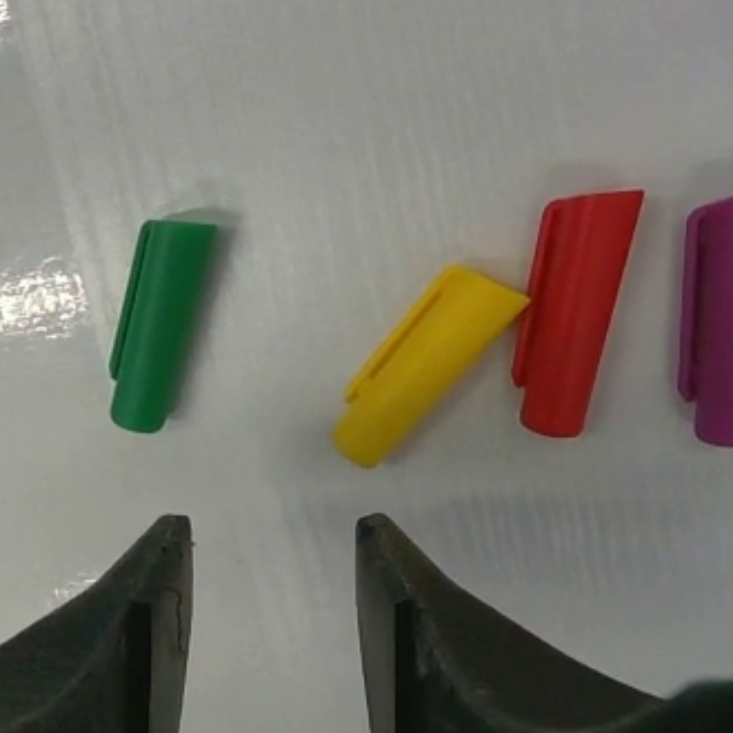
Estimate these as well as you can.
1. From the camera's view, which side of the red cap @ (587,229) faces away from the yellow cap @ (465,307), right or left, so a sideways reach there won't hit the yellow cap @ (465,307)?
right
2. Rotate the picture 90 degrees anticlockwise: which edge, top or bottom, is the green cap @ (167,283) now closer to?
bottom
3. If the red cap @ (587,229) were stacked directly on top of the yellow cap @ (465,307), which way would the red cap @ (587,229) have to shift sideways in the image: right or left?
left
